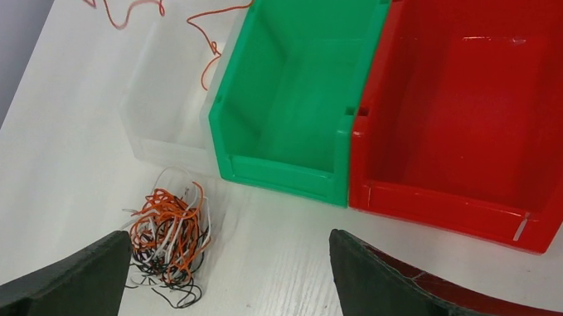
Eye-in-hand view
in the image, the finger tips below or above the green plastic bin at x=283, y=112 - below
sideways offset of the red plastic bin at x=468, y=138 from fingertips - 0.18 meters right
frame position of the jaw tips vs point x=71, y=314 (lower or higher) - higher
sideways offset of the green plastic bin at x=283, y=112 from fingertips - 0.05 meters right
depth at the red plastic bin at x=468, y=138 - 0.27 meters
